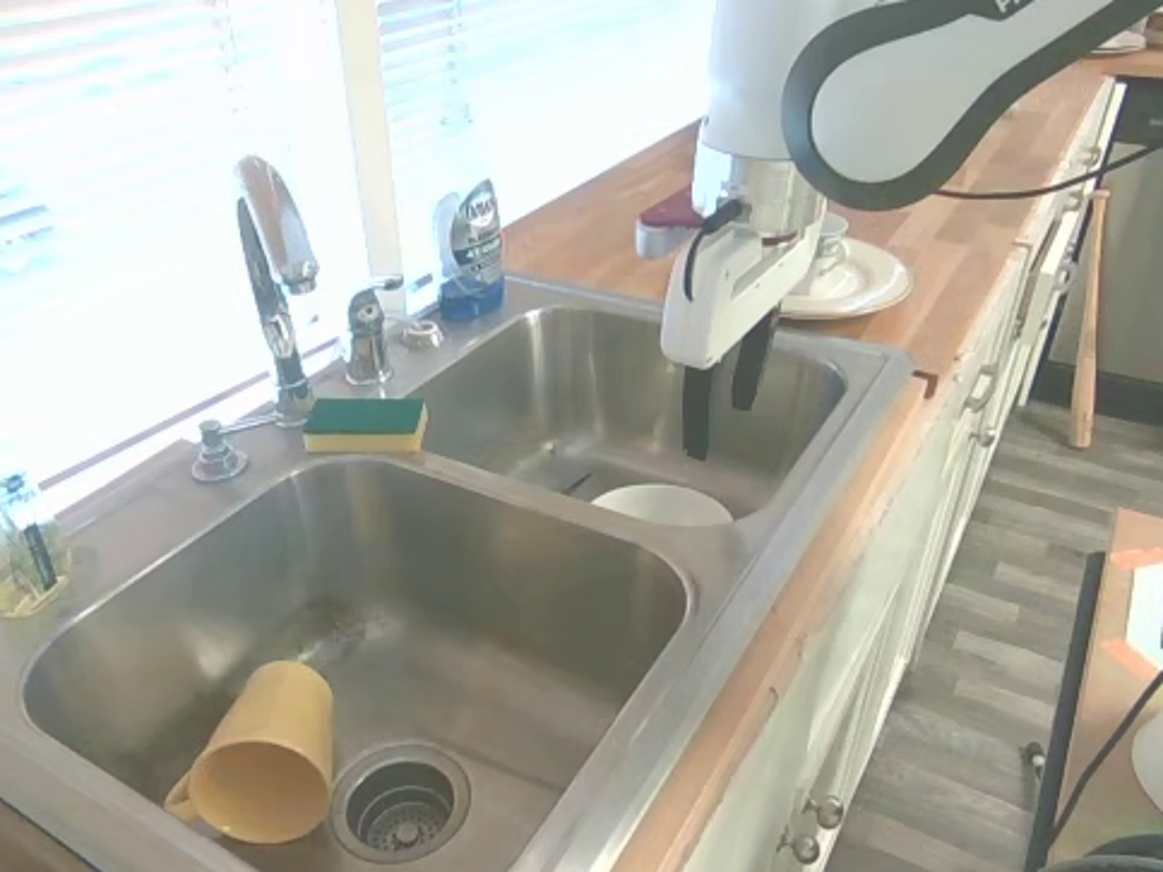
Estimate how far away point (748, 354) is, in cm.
75.0
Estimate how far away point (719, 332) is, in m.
0.618
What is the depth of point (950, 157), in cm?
47.0
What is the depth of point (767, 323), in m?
0.728
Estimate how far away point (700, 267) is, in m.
0.590
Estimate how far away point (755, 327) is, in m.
0.736
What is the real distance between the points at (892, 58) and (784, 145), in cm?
13.1
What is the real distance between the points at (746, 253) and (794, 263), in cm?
11.4
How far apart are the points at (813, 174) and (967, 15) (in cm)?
10.1
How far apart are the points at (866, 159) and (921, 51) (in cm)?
5.3
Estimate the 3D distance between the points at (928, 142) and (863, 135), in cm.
3.1
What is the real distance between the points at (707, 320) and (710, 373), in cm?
6.8
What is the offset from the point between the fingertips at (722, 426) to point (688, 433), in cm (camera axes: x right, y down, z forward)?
-3.3, 0.7, -4.1
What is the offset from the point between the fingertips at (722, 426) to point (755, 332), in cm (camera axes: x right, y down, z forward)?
2.4, -7.3, -1.0
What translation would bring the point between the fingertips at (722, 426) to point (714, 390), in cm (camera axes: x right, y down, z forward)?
-2.0, -2.2, -7.7
